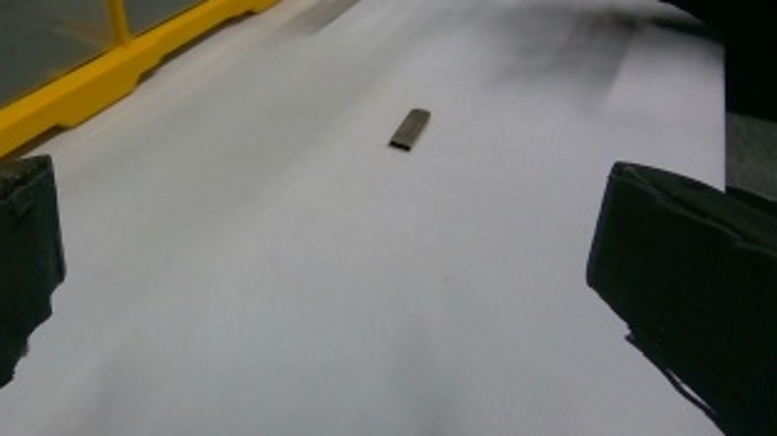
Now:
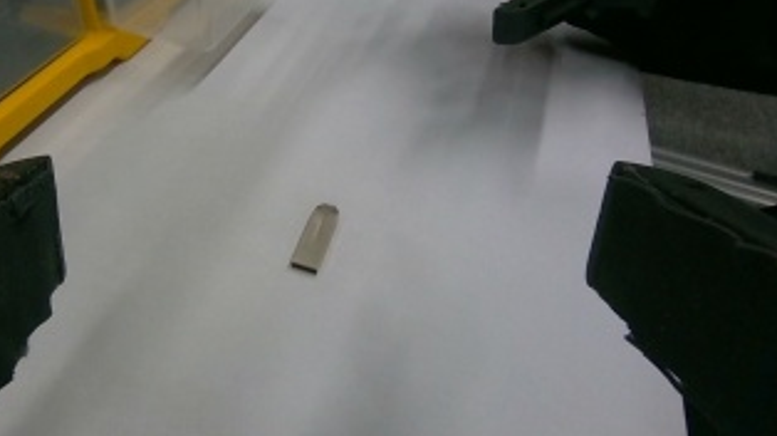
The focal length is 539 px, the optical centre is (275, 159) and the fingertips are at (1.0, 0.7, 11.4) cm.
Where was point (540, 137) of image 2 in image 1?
[613, 83]
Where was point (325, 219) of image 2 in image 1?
[419, 118]
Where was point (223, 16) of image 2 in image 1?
out of view
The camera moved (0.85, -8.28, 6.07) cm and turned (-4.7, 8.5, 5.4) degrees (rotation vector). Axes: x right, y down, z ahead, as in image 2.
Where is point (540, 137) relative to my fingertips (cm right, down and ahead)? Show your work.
In image 1: (613, 83)
Lens distortion: small
Corrected for the turn = (613, 83) rotated by (4.7, -8.5, -5.4) degrees = (505, 19)
Shift in y = 19 − 137 = -118 px
Pixels from centre = 19 − 159 = -140 px
Depth = (focal length × move down − pixels from centre × move ahead) ÷ shift = (539 × (-8.28) − (-140) × 6.07) ÷ (-118) = (-4462.92 − (-849.8)) ÷ (-118) = -3613.12 ÷ (-118) = 30.6 cm
Right of the camera ≈ 15.2 cm
Down from the camera ≈ -1.2 cm
From the fingertips = (right, down, depth) − fingertips = (15.2, -1.2, 30.6) − (1.0, 0.7, 11.4) = (14.2, -1.9, 19.2) cm
Between the fingers? no
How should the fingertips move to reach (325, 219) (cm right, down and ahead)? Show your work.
In image 1: (419, 118)
Lens distortion: small
Corrected for the turn = (419, 118) rotated by (4.7, -8.5, -5.4) degrees = (331, 65)
Shift in y = 65 − 219 = -154 px
Pixels from centre = 65 − 159 = -94 px
Depth = (focal length × move down − pixels from centre × move ahead) ÷ shift = (539 × (-8.28) − (-94) × 6.07) ÷ (-154) = (-4462.92 − (-570.58)) ÷ (-154) = -3892.34 ÷ (-154) = 25.3 cm
Right of the camera = (x − centre x) × depth ÷ focal length = (325 − 275) × 25.3 ÷ 539 = 2.3 cm
Down from the camera = (y − centre y) × depth ÷ focal length = (219 − 159) × 25.3 ÷ 539 = 2.8 cm
From the fingertips = (right, down, depth) − fingertips = (2.3, 2.8, 25.3) − (1.0, 0.7, 11.4) = (1.3, 2.1, 13.9) cm
Between the fingers? no
